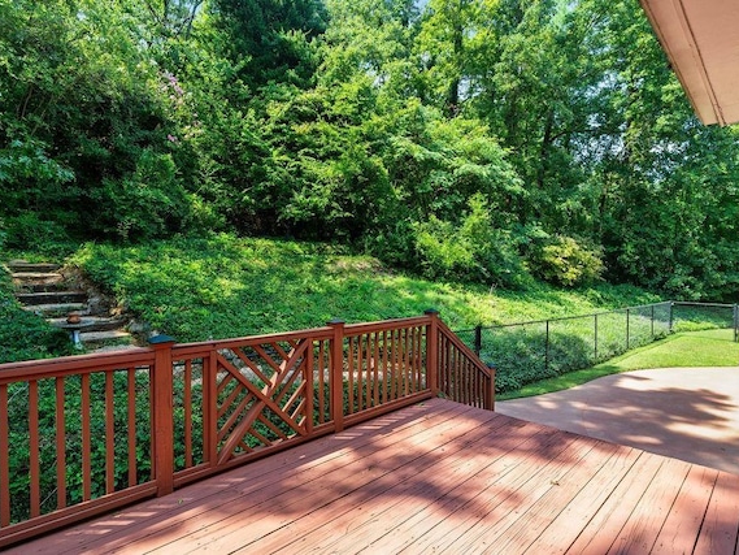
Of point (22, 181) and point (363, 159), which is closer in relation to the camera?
point (22, 181)

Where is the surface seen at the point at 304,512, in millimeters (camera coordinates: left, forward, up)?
(353, 2273, -1280)

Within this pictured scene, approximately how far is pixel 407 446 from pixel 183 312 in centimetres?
394

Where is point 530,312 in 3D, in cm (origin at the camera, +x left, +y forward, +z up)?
(-396, 1026, -86)

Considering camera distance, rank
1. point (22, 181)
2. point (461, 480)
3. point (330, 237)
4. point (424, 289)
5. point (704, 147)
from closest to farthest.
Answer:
point (461, 480), point (22, 181), point (424, 289), point (330, 237), point (704, 147)

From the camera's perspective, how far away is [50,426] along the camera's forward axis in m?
3.70

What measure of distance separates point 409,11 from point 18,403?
18.5m

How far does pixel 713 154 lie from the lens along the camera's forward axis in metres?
15.1

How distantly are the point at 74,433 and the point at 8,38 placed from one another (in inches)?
247

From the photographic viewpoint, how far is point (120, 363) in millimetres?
2267

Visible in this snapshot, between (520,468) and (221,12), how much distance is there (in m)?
13.3

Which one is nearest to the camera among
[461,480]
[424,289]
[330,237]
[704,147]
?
[461,480]

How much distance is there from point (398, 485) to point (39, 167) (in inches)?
230

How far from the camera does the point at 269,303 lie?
270 inches

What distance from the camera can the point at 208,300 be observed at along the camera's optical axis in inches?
246

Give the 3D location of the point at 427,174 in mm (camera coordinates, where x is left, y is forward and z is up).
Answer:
(-1645, 11760, 2888)

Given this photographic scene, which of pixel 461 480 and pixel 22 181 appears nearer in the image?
pixel 461 480

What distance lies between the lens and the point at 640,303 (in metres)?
14.0

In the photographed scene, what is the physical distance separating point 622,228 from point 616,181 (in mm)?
1998

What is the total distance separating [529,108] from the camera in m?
15.0

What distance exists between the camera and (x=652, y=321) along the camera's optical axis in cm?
1102

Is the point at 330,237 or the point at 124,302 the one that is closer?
the point at 124,302

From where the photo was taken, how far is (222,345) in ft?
8.98
